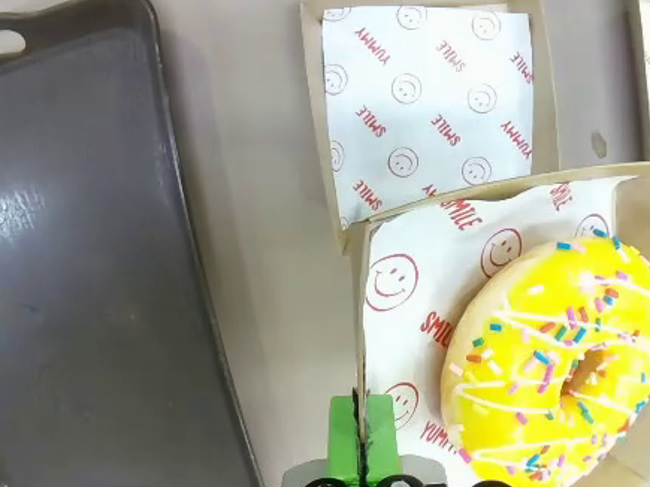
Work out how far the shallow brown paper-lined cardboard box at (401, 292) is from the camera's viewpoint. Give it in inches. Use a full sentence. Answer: The shallow brown paper-lined cardboard box at (401, 292) appears at a camera distance of 5.4 inches.
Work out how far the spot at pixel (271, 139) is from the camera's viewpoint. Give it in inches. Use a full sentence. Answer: The spot at pixel (271, 139) appears at a camera distance of 12.5 inches.
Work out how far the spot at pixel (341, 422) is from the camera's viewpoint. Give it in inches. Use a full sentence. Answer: The spot at pixel (341, 422) appears at a camera distance of 5.0 inches.
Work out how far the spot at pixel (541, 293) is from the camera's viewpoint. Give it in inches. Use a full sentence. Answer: The spot at pixel (541, 293) appears at a camera distance of 5.4 inches.
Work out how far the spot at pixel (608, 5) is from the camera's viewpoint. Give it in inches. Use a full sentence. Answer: The spot at pixel (608, 5) appears at a camera distance of 11.1 inches.
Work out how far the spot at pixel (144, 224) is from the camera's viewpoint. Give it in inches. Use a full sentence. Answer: The spot at pixel (144, 224) appears at a camera distance of 13.0 inches.
